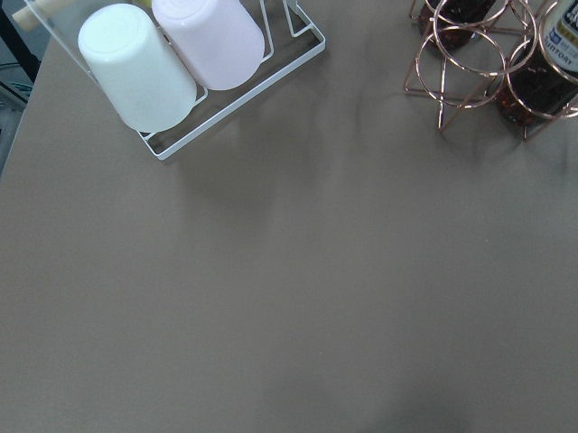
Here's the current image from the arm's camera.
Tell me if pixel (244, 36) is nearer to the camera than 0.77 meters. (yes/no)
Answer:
Yes.
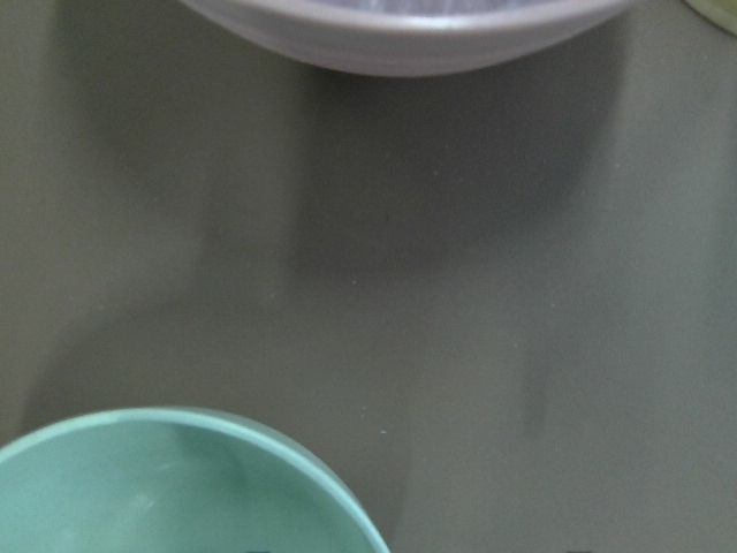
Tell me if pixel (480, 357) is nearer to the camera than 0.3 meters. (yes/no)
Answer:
Yes.
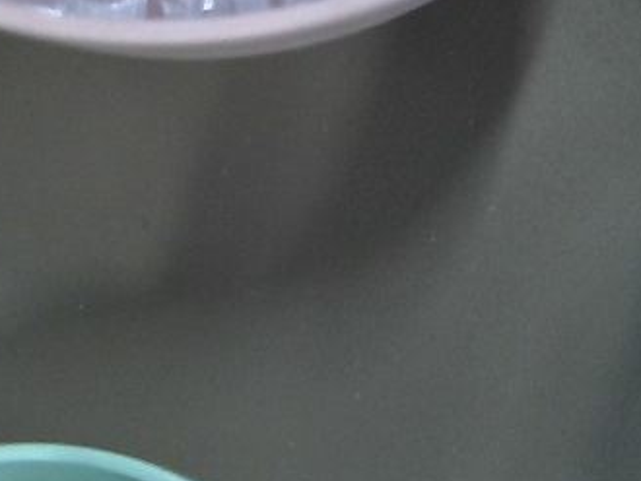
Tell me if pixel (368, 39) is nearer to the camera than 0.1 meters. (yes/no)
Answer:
No.
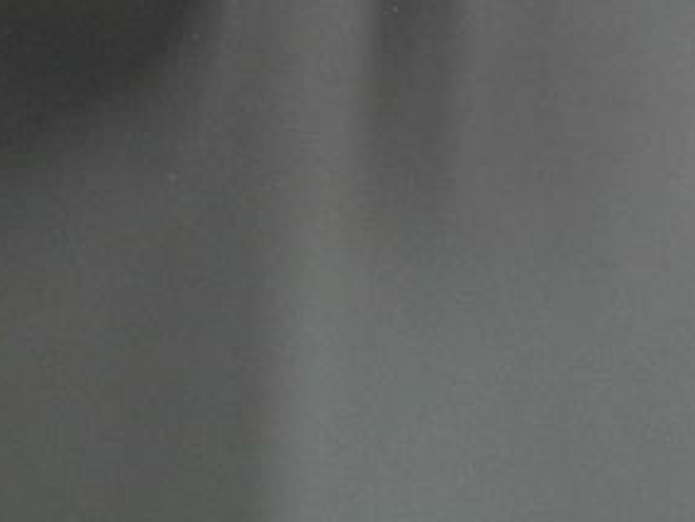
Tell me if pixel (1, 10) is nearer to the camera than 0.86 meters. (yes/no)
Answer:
Yes.
